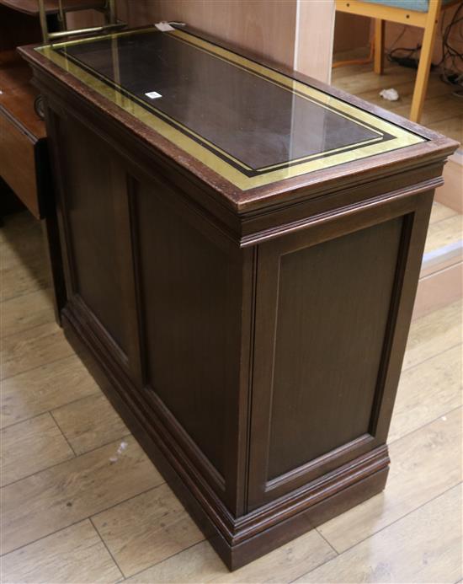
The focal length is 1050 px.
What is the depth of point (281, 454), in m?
2.058
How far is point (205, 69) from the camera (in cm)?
214.4
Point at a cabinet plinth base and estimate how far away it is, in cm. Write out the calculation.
Location: (201, 496)
Opposite edges: (62, 324), (317, 524)
Size in the image = sqrt((317 - 62)^2 + (524 - 324)^2) = 324 px
Real size ≈ 67.0 cm
Depth = focal length * real size / size in the image = 1050 * 67.0 / 324 = 217.1 cm
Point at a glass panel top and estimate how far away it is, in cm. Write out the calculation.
Location: (226, 105)
Opposite edges: (40, 48), (417, 142)
Size in the image = sqrt((417 - 40)^2 + (142 - 48)^2) = 389 px
Real size ≈ 72.8 cm
Depth = focal length * real size / size in the image = 1050 * 72.8 / 389 = 196.5 cm
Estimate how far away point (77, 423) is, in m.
2.451
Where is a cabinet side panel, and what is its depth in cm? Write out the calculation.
Location: (187, 319)
Opposite edges: (159, 188), (222, 474)
Size in the image = sqrt((222 - 159)^2 + (474 - 188)^2) = 293 px
Real size ≈ 56.5 cm
Depth = focal length * real size / size in the image = 1050 * 56.5 / 293 = 202.5 cm
